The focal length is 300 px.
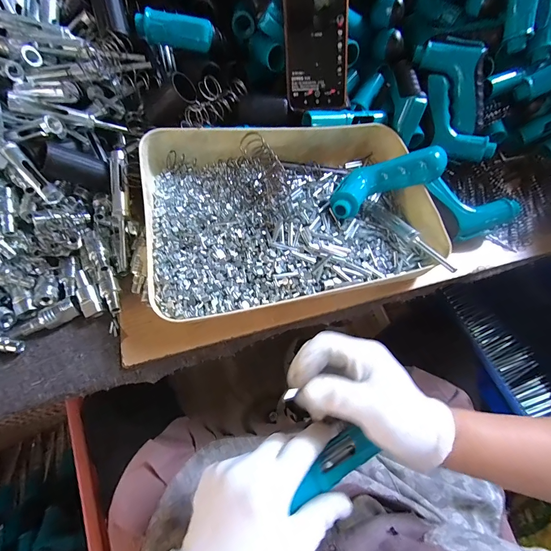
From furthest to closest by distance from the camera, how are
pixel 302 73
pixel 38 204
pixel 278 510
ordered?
1. pixel 302 73
2. pixel 38 204
3. pixel 278 510

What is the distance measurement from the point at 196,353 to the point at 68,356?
4.98 inches

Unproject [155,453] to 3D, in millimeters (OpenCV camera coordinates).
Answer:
(-153, 227, 382)

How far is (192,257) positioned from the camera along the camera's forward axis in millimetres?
309

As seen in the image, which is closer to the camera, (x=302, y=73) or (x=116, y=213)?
(x=116, y=213)

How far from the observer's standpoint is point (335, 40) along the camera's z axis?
360mm

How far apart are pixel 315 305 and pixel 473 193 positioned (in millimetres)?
295

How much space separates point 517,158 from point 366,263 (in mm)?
324

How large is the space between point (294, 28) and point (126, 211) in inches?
11.27

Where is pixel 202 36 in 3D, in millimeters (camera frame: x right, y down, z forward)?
(-81, -268, 335)

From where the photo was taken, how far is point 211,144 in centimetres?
36.5

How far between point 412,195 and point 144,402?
1.512ft

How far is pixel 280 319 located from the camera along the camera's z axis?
0.33 metres

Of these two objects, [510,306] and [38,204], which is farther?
[510,306]

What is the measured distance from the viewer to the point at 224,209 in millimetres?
349

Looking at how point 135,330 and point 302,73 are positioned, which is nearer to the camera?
point 135,330

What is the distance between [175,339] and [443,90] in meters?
0.47

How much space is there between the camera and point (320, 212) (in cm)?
34.4

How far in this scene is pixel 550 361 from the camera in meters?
0.77

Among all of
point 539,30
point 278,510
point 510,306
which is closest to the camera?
point 278,510

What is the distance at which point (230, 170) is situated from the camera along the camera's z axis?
384 millimetres

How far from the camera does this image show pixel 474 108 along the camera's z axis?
407 mm

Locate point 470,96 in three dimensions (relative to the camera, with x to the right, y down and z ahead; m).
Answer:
(0.264, -0.243, 0.406)
